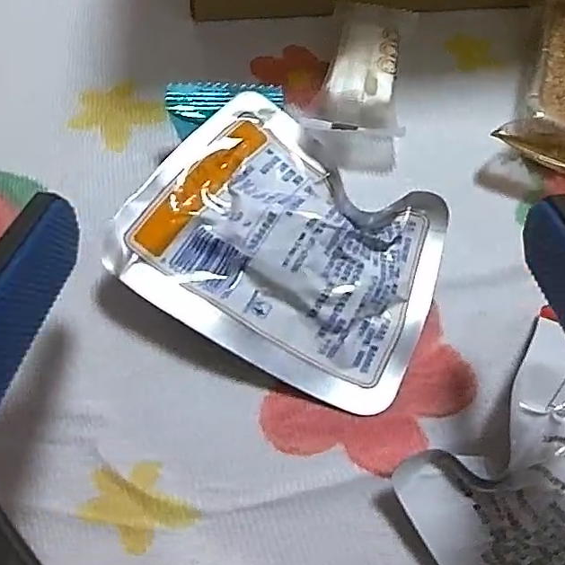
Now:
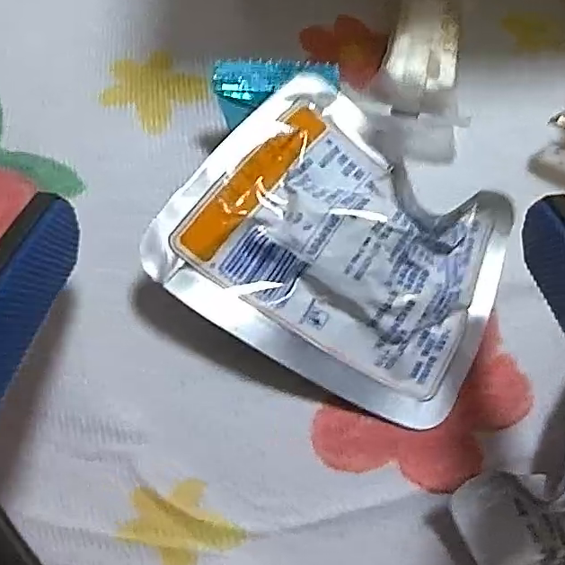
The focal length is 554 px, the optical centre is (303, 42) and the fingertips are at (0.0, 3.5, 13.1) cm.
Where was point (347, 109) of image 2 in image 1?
[286, 122]
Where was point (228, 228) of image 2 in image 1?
[177, 226]
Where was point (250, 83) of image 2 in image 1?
[199, 104]
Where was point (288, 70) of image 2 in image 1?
[234, 91]
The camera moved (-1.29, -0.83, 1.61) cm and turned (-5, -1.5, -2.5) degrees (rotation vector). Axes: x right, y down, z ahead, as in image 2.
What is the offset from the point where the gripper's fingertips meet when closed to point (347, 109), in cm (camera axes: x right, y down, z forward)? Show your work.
Same point in image 1: (286, 122)
Lens distortion: small
With the camera's turn undone = (286, 122) rotated by (5, 1.5, 2.5) degrees = (298, 73)
Disparity in x = 298 − 347 = -49 px
Pixels from centre = 298 − 303 = -5 px
Depth = (focal length × move right − pixels from centre × move ahead) / disparity = (554 × (-1.29) − (-5) × 1.61) / (-49) = (-714.66 − (-8.05)) / (-49) = -706.61 / (-49) = 14.4 cm
Right of the camera = (x − centre x) × depth / focal length = (347 − 303) × 14.4 / 554 = 1.1 cm
Down from the camera = (y − centre y) × depth / focal length = (109 − 42) × 14.4 / 554 = 1.7 cm
From the fingertips = (right, down, depth) − fingertips = (1.1, 1.7, 14.4) − (0.0, 3.5, 13.1) = (1.1, -1.8, 1.3) cm
Between the fingers? no
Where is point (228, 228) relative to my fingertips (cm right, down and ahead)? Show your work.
Same point in image 1: (177, 226)
Lens distortion: noticeable, but triangulation still works here
With the camera's turn undone = (177, 226) rotated by (5, 1.5, 2.5) degrees = (188, 168)
Disparity in y = 168 − 228 = -60 px
Pixels from centre = 168 − 42 = 126 px
Depth = (focal length × move down − pixels from centre × move ahead) / disparity = (554 × (-0.83) − 126 × 1.61) / (-60) = (-459.82 − 202.86) / (-60) = -662.68 / (-60) = 11.0 cm
Right of the camera ≈ -1.6 cm
Down from the camera ≈ 3.9 cm
From the fingertips = (right, down, depth) − fingertips = (-1.6, 3.9, 11.0) − (0.0, 3.5, 13.1) = (-1.6, 0.4, -2.1) cm
Between the fingers? yes
